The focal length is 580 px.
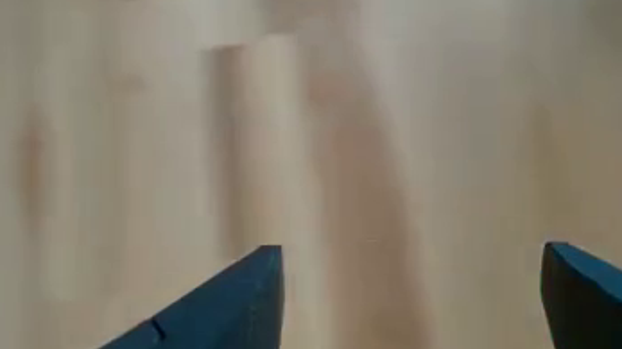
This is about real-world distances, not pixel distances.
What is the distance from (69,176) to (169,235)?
64 millimetres

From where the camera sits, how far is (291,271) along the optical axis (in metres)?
0.269

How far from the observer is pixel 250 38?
0.985 feet

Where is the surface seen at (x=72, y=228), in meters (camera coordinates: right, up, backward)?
(-0.116, -0.026, -0.297)

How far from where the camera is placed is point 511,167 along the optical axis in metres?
0.257

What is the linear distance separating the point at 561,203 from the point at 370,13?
13.0 centimetres

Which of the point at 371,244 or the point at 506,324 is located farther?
the point at 371,244

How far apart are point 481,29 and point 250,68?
0.116m

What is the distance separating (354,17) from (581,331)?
0.754 ft

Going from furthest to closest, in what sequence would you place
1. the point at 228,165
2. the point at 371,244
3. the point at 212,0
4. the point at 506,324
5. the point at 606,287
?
1. the point at 212,0
2. the point at 228,165
3. the point at 371,244
4. the point at 506,324
5. the point at 606,287

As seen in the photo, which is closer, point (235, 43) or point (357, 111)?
point (357, 111)

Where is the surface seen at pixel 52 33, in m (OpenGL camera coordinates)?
(-0.138, 0.077, -0.326)

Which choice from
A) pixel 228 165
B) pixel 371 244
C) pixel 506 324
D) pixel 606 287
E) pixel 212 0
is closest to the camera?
pixel 606 287

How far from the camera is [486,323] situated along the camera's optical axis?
0.804 ft

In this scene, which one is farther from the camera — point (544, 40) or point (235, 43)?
point (235, 43)

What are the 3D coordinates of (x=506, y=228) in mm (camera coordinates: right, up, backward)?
(87, -24, -252)

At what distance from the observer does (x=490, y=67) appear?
0.270 metres

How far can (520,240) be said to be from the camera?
0.249 metres

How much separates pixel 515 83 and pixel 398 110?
0.056 metres

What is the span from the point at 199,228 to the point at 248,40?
9.8 cm

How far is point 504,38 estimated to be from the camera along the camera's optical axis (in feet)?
0.891

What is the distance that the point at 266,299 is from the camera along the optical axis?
3.60 inches

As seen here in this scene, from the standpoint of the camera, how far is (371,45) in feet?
0.935
